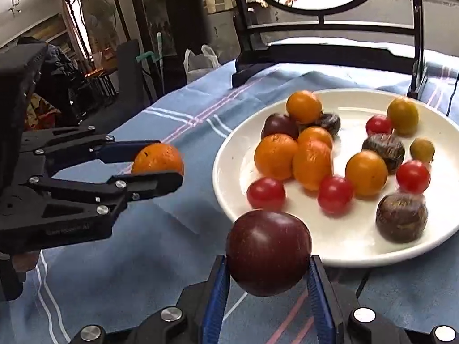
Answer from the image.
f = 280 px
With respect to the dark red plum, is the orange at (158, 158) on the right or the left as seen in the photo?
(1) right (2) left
(2) left
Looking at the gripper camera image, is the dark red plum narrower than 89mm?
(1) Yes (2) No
(1) Yes
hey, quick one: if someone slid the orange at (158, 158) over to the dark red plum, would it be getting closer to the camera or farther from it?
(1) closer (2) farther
(1) closer
